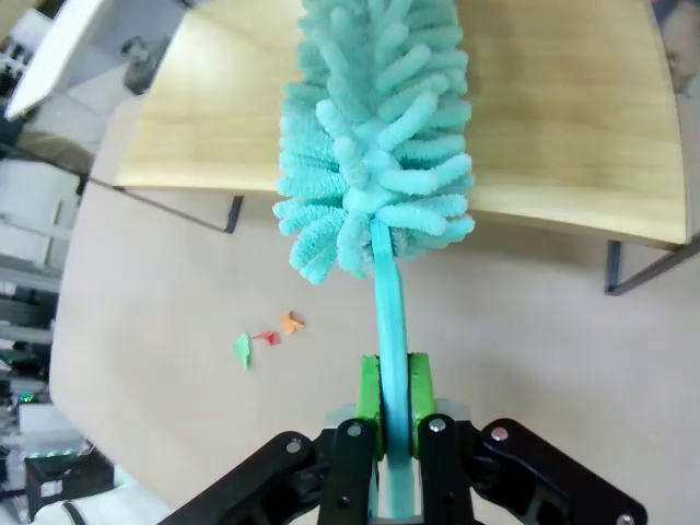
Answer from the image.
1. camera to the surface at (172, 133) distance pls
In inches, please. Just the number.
10.0
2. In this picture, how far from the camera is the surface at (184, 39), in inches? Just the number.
10.6
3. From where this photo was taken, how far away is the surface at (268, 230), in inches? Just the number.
15.7
